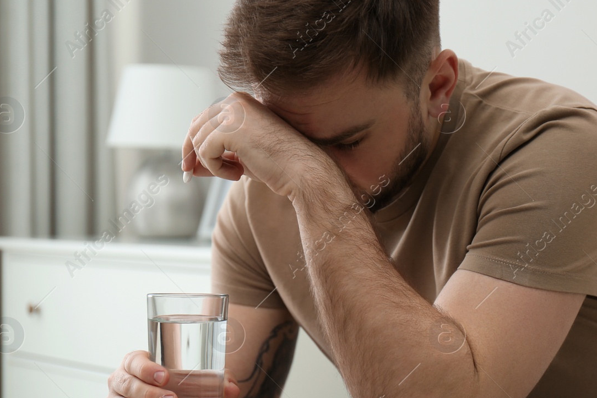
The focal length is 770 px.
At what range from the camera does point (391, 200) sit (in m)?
0.98

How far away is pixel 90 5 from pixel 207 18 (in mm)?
414

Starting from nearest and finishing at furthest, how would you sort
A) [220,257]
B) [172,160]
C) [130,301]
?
[220,257], [130,301], [172,160]

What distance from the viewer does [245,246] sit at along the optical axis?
1.12 m

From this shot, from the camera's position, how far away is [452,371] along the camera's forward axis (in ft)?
2.36

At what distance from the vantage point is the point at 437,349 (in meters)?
0.73

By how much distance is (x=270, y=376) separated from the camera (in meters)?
1.09

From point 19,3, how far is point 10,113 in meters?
0.33

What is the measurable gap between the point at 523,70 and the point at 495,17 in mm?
142

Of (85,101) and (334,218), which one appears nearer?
(334,218)

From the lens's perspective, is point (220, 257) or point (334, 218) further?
point (220, 257)

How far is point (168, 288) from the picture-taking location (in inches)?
69.5

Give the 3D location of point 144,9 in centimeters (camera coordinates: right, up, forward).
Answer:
(-52, 64, 267)

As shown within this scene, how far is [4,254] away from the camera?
224 cm

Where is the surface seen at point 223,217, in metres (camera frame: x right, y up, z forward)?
(-0.11, -0.03, 1.14)

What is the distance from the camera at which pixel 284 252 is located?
1070 millimetres

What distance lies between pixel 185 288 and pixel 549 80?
0.90 meters

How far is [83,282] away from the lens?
198 centimetres

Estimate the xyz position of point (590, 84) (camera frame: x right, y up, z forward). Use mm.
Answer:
(590, 232, 1540)

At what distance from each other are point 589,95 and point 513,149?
79 cm

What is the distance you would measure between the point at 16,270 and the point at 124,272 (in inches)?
19.2

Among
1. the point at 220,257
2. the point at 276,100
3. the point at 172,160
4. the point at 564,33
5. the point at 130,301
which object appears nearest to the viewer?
the point at 276,100

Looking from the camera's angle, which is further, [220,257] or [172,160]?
[172,160]
